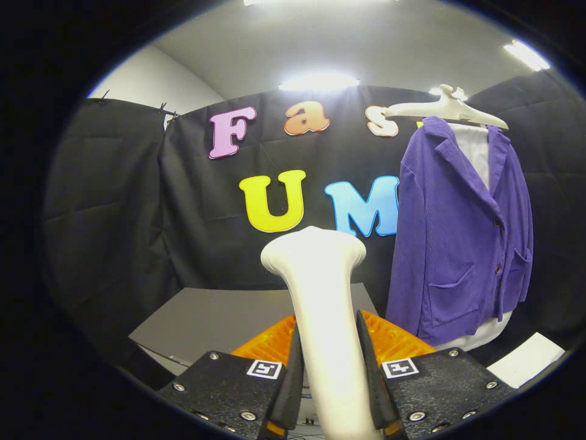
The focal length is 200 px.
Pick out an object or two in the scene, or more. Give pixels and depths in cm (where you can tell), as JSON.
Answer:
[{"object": "purple jacket", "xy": [460, 238], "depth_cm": 29.8}, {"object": "grey table", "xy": [212, 321], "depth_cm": 36.0}, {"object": "white steamer", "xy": [320, 287], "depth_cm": 12.8}, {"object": "white hanger", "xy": [447, 109]}]

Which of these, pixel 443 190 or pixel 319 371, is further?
pixel 443 190

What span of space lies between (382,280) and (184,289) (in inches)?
33.46

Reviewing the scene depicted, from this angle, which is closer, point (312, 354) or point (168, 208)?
point (312, 354)

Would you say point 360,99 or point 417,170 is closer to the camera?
point 417,170

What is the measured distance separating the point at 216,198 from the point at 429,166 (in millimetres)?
883

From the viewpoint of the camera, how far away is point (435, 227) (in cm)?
31.1

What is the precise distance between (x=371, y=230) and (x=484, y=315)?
0.65 m

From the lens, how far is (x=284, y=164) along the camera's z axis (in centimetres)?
90.6

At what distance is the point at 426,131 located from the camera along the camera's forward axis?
0.984 feet

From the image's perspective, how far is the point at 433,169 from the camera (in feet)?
1.00

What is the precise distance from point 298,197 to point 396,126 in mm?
674

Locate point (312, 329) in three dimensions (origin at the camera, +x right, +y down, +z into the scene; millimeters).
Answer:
(9, 76, 105)

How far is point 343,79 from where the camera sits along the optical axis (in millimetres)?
2080

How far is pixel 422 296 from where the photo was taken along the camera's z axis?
0.33 m

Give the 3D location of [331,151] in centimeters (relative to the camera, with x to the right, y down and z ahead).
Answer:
(16.7, -37.4, 88.2)

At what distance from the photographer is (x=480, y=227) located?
28.0 cm

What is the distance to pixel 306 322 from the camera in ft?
0.36
